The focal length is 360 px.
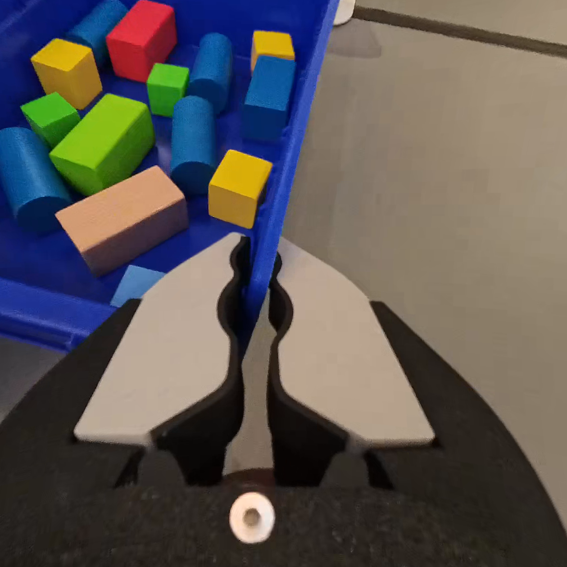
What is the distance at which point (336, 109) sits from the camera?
0.325 m

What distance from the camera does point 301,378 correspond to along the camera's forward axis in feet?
0.247

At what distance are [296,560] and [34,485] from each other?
4.1cm

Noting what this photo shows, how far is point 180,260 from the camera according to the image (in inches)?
8.04

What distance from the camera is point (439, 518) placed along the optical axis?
0.053m

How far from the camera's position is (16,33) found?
0.212 m

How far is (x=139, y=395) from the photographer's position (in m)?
0.069

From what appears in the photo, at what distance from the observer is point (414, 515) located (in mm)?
53

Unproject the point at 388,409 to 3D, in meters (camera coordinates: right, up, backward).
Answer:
(0.019, -0.023, -0.071)

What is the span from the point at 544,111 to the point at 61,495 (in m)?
0.453

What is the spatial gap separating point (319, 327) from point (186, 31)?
1.040ft

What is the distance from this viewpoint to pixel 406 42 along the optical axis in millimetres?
373

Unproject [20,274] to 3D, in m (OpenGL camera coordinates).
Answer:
(-0.145, 0.005, -0.187)

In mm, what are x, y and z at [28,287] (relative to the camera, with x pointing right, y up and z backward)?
(-100, -1, -134)

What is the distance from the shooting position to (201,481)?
191mm
